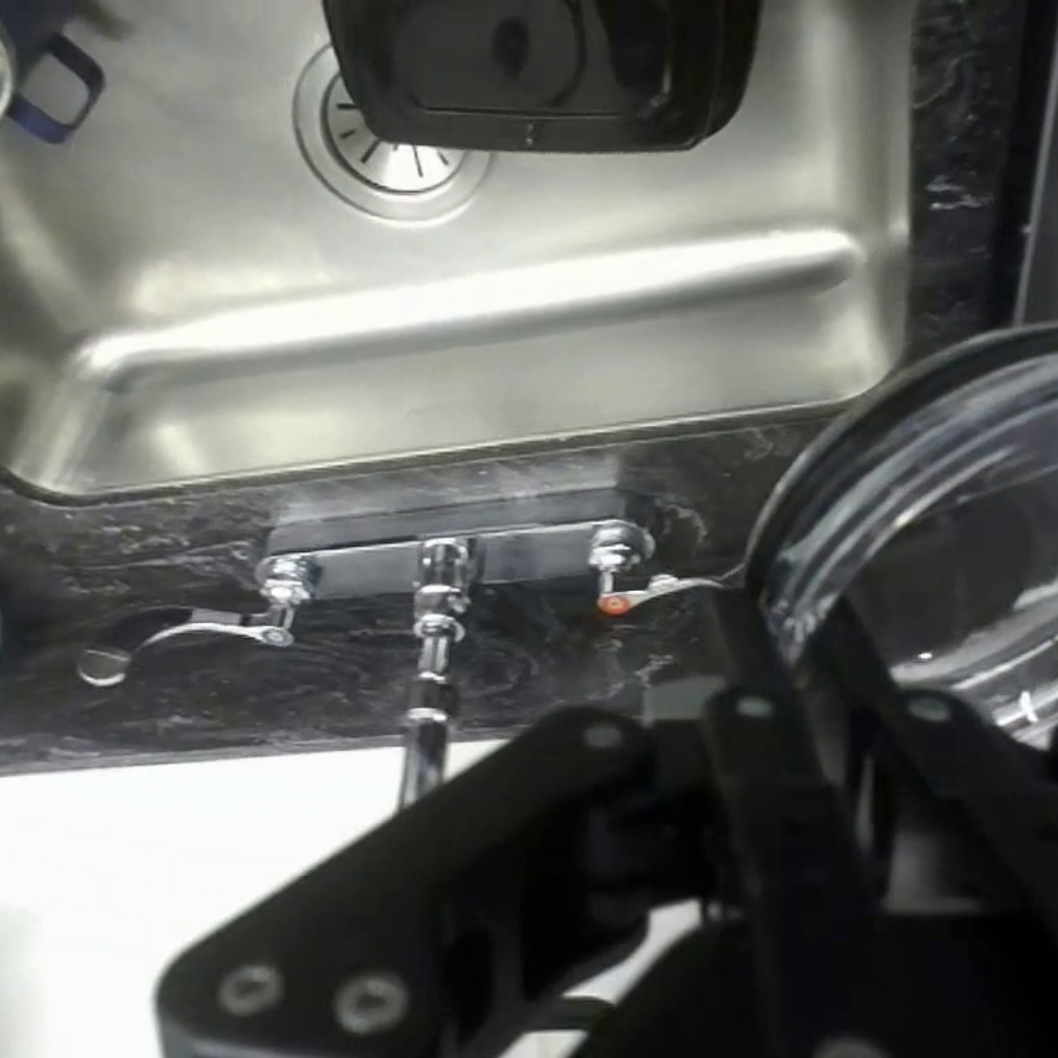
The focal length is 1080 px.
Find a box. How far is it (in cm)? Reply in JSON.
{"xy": [542, 72], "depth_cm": 56.4}
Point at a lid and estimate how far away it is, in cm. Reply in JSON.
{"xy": [1019, 522], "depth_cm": 18.4}
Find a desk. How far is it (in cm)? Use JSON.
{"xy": [196, 704], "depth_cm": 81.0}
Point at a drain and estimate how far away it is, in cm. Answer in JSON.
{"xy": [387, 157], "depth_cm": 63.9}
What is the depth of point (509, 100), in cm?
57.6
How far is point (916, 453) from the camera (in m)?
0.160
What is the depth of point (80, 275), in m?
0.706
